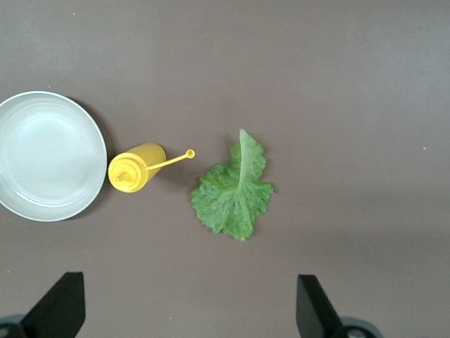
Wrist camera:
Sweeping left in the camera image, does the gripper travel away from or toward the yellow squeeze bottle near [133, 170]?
Toward
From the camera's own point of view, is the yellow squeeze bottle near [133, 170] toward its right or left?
Left
